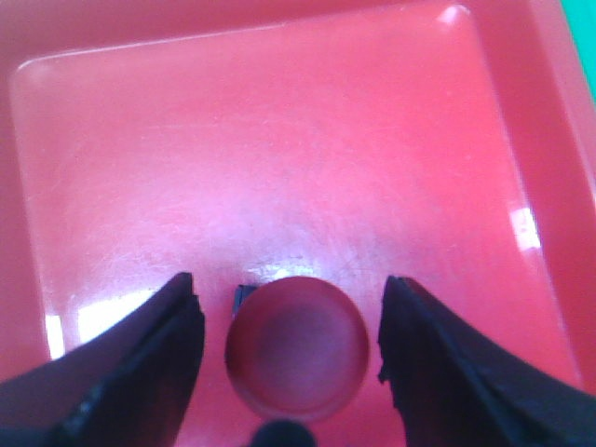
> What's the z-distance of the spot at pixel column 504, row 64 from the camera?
Approximately 21.9 centimeters
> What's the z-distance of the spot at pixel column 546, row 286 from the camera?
Approximately 21.0 centimeters
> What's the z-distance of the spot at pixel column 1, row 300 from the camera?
Approximately 16.5 centimeters
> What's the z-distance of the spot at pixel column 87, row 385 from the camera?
Approximately 6.7 centimeters
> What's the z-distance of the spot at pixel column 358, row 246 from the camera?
Approximately 20.3 centimeters
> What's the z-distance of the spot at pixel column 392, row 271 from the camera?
Approximately 20.3 centimeters
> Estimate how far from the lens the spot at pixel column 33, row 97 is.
Approximately 19.6 centimeters
